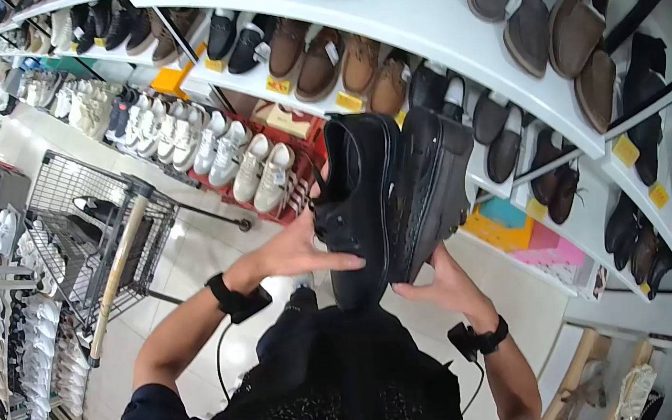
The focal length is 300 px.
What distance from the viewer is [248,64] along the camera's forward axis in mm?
823

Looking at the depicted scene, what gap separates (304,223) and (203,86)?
1.026 metres

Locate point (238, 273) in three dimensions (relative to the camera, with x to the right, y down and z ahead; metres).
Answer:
(-0.125, 0.083, 0.360)

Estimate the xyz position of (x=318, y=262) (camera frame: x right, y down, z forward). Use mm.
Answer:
(-20, 64, 356)

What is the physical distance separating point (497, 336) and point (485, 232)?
1061 millimetres

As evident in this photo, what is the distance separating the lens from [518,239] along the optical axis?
1.223m

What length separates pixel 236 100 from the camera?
4.380ft

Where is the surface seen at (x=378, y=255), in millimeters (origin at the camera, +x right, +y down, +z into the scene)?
(58, 60, 391)

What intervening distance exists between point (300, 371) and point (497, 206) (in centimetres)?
101.9

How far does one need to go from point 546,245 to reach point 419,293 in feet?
3.987

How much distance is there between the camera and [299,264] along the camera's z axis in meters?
0.359

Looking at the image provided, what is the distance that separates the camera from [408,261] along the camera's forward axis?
0.376 metres

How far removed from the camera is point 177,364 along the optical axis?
1.049 ft

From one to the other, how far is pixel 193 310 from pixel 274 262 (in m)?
0.131

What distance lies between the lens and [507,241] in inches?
50.33

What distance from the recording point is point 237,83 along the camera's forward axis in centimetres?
89.4

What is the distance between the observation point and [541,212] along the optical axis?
788mm

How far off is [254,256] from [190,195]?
128.4cm
